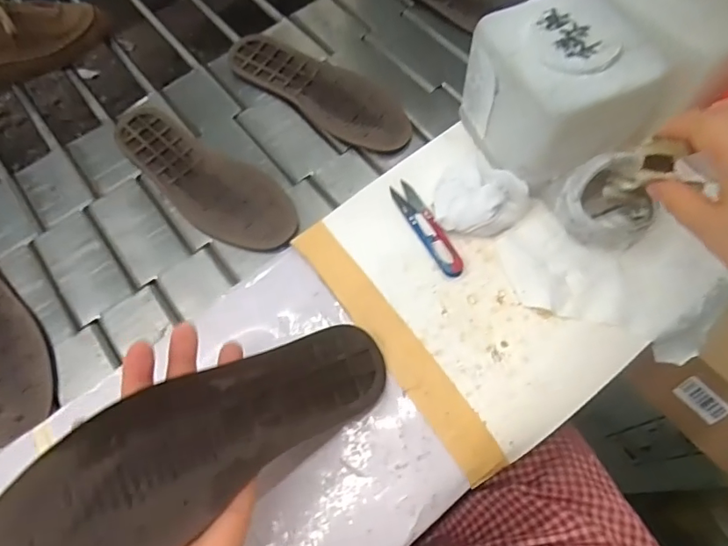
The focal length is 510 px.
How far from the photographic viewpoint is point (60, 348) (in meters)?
0.482

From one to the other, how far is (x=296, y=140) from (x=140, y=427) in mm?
365

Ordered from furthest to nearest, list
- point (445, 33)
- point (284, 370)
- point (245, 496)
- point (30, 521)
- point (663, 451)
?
point (663, 451) → point (445, 33) → point (284, 370) → point (245, 496) → point (30, 521)

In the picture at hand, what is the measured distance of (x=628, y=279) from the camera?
1.355 feet

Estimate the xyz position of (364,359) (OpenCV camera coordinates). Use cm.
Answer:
(0.1, 6.6, 38.8)

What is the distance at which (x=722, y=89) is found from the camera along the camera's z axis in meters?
0.426

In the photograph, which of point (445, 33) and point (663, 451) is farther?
point (663, 451)

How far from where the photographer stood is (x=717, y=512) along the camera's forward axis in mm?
766

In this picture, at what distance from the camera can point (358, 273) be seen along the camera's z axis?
0.434 m

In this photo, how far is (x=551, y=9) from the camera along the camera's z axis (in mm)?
395

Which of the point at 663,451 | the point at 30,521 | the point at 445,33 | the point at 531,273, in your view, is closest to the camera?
the point at 30,521

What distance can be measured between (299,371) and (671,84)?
0.348 m

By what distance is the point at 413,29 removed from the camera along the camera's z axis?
2.095 feet

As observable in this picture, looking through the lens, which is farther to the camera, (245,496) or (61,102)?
(61,102)

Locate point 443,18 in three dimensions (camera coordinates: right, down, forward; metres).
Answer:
(0.099, -0.313, 0.630)

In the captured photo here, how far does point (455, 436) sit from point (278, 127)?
1.263 feet

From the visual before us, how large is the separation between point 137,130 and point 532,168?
43.5cm

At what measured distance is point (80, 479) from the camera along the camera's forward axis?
26.7 centimetres

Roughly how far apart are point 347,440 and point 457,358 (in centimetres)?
10.5

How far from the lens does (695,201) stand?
12.14 inches

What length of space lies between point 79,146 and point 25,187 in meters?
0.073

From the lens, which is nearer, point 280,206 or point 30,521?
point 30,521

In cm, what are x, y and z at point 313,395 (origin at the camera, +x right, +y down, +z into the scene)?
(-3.5, 8.5, 35.5)
